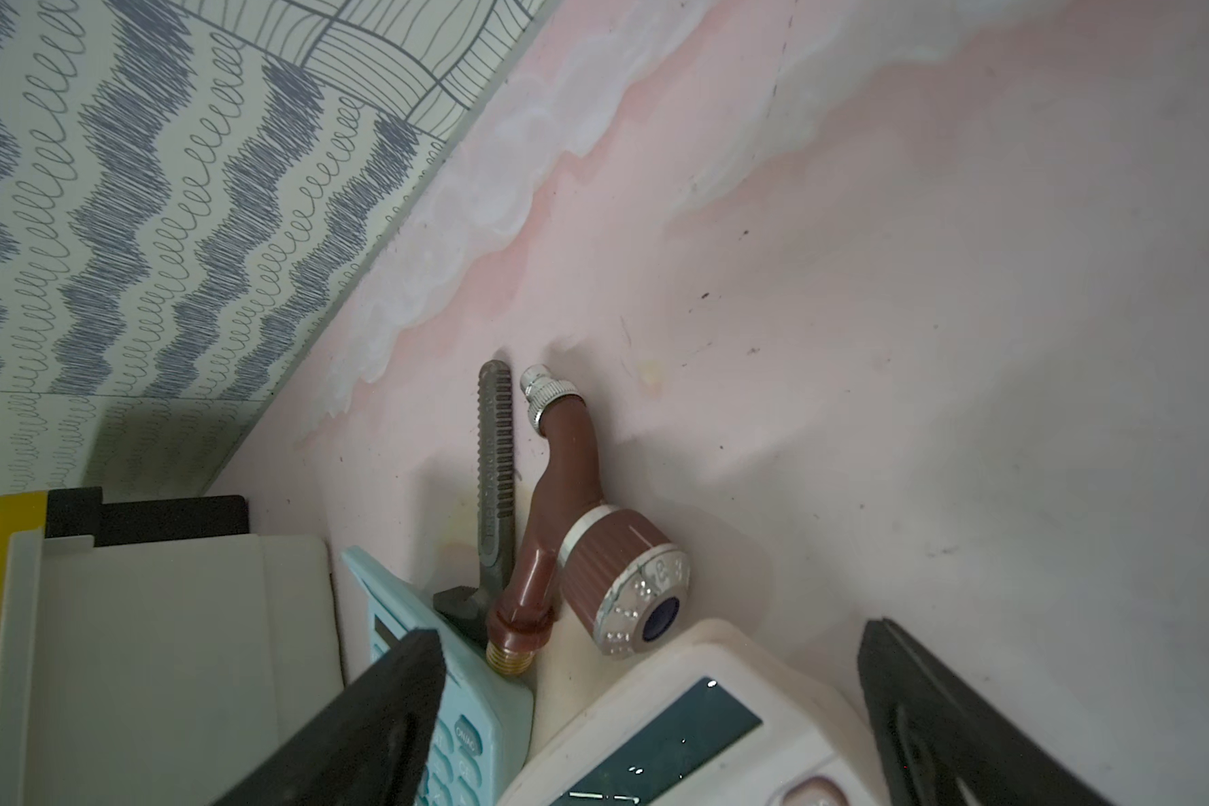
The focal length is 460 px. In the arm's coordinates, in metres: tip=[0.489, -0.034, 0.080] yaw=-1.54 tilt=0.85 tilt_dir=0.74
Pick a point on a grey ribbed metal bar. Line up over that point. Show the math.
Grey ribbed metal bar: at (495, 449)
Where the gripper would land: (709, 616)
Error right in the picture ~ -0.131 m
Error up in the picture ~ 0.040 m
Picture right, in the arm's axes = (cos(yaw), sin(yaw)) = (cos(-1.54), sin(-1.54)) = (0.031, -1.000)
Picture up, in the arm's axes = (-sin(yaw), cos(yaw)) = (1.000, 0.031)
Move = error right * picture right + error up * picture up = -0.131 * (0.031, -1.000) + 0.040 * (1.000, 0.031) = (0.036, 0.132) m
New position = tip + move = (0.489, -0.034) + (0.036, 0.132) = (0.525, 0.098) m
Length of the move = sqrt(0.036**2 + 0.132**2) = 0.137 m
Lined up to begin with (within 0.02 m)? 0.137 >= 0.02, so no
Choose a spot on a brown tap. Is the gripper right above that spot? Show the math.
Brown tap: at (565, 477)
Where the gripper would land: (709, 616)
Error right in the picture ~ -0.066 m
Error up in the picture ~ 0.030 m
Picture right, in the arm's axes = (cos(yaw), sin(yaw)) = (cos(-1.54), sin(-1.54)) = (0.031, -1.000)
Picture up, in the arm's axes = (-sin(yaw), cos(yaw)) = (1.000, 0.031)
Move = error right * picture right + error up * picture up = -0.066 * (0.031, -1.000) + 0.030 * (1.000, 0.031) = (0.028, 0.067) m
New position = tip + move = (0.489, -0.034) + (0.028, 0.067) = (0.517, 0.033) m
Length of the move = sqrt(0.028**2 + 0.067**2) = 0.073 m
Lined up (within 0.02 m)? 0.073 >= 0.02, so no
